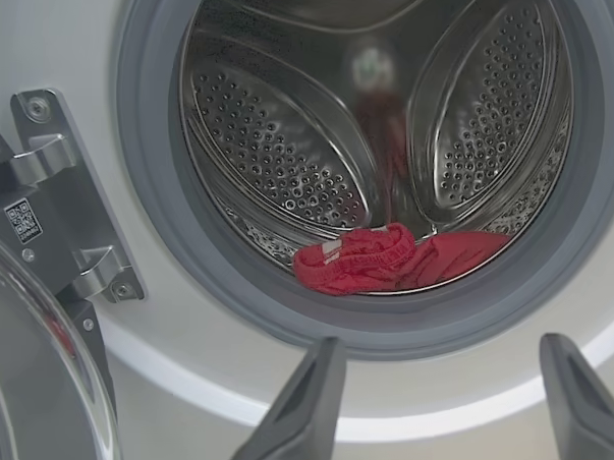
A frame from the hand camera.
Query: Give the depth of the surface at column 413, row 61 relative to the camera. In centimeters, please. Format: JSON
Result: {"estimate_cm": 57.6}
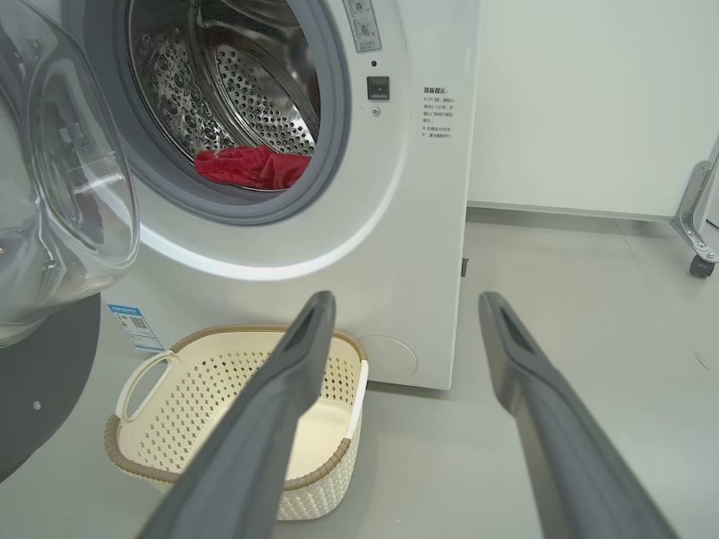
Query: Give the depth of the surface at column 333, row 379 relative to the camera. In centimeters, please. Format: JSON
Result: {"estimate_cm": 55.7}
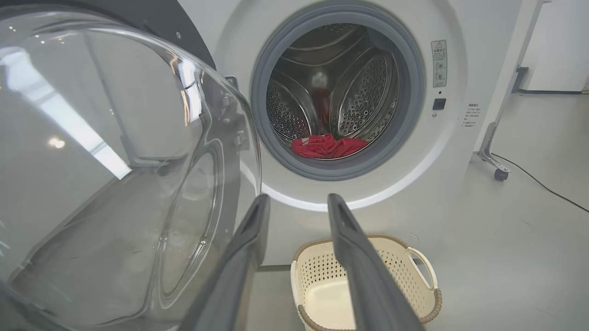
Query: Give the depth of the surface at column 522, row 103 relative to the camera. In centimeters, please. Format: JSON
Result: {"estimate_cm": 215.6}
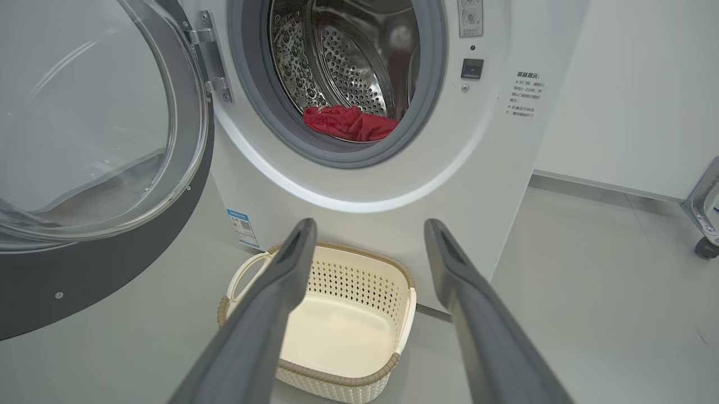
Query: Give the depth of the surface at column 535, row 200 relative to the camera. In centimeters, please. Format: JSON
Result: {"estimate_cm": 85.3}
